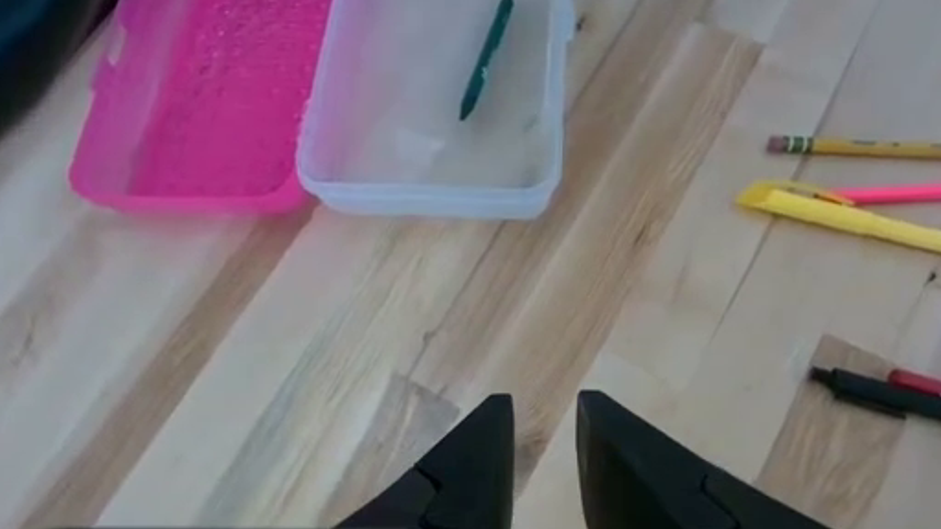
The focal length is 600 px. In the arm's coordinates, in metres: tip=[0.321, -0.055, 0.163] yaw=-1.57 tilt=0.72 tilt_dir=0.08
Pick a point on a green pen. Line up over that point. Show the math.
Green pen: pixel (495, 35)
Going straight down, the gripper lands at: (544, 497)
Error right in the picture ≈ -0.021 m
Error up in the picture ≈ 0.261 m
Picture right, in the arm's axes = (cos(yaw), sin(yaw)) = (cos(-1.57), sin(-1.57)) = (0.001, -1.000)
Picture up, in the arm's axes = (-sin(yaw), cos(yaw)) = (1.000, 0.001)
Move = error right × picture right + error up × picture up = -0.021 × (0.001, -1.000) + 0.261 × (1.000, 0.001) = (0.261, 0.021) m
Goal = tip + move = (0.321, -0.055) + (0.261, 0.021) = (0.582, -0.034) m
Length of the move = √(0.261² + 0.021²) = 0.262 m
Lined up before moving (within 0.02 m)? 0.262 ≥ 0.02, so no
